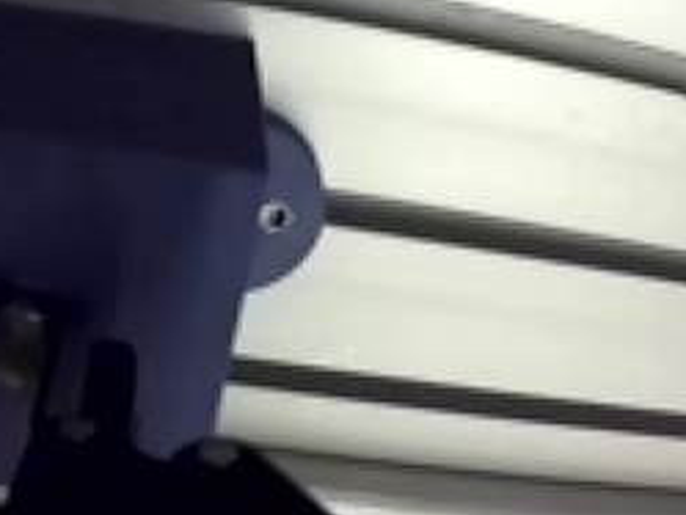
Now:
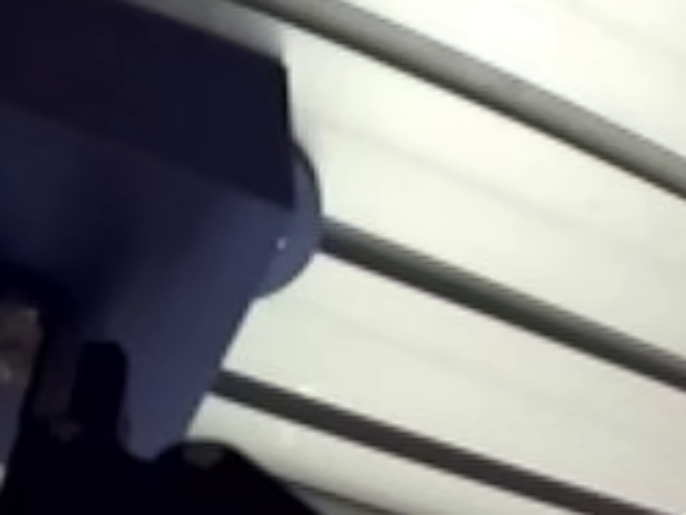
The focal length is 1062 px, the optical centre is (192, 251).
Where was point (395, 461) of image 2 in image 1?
[434, 416]
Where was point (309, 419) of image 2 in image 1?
[339, 390]
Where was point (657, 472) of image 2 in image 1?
out of view
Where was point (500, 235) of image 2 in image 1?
[488, 167]
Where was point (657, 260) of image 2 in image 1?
[658, 160]
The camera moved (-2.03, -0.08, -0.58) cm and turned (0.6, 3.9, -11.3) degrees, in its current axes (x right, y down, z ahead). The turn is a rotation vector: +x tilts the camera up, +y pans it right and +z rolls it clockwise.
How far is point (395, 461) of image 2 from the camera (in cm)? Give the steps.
Same point in image 1: (434, 416)
Lens distortion: too large to triangulate
Depth by eye ≈ 28.7 cm
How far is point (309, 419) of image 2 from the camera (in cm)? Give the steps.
Same point in image 1: (339, 390)
Lens distortion: small
Without the rotation = (339, 390) rotated by (-0.6, -3.9, 11.3) degrees = (236, 419)
Parallax in x = 236 - 309 = -73 px
Pixels from centre = 236 - 192 = 44 px
Depth = (focal length × move right - pixels from centre × move ahead) / parallax = (1062 × (-2.03) - 44 × (-0.58)) / (-73) = (-2155.86 - (-25.52)) / (-73) = -2130.34 / (-73) = 29.2 cm
